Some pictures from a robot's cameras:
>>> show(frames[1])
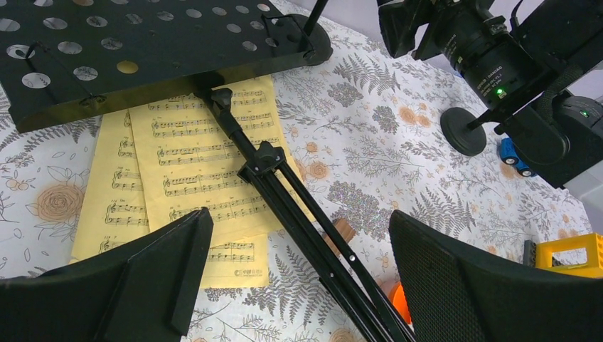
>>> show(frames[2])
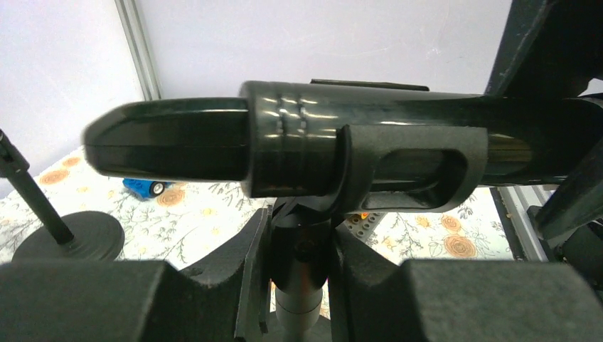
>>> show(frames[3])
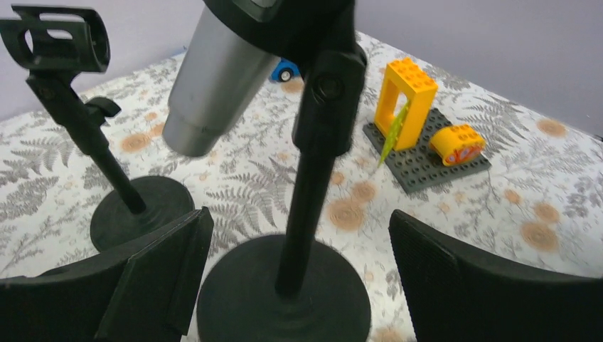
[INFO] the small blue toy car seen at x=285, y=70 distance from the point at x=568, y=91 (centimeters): 47.4
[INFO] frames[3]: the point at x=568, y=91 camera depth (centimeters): 50.2
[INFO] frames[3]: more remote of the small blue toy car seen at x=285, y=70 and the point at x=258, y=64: small blue toy car seen at x=285, y=70
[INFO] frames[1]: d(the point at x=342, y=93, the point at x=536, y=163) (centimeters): 33.9
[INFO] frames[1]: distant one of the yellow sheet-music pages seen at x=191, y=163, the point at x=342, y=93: point at x=342, y=93
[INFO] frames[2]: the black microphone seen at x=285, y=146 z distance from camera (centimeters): 7.3
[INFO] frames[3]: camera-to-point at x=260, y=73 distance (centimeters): 11.2
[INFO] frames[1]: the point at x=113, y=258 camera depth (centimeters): 8.4
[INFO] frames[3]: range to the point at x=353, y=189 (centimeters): 38.6
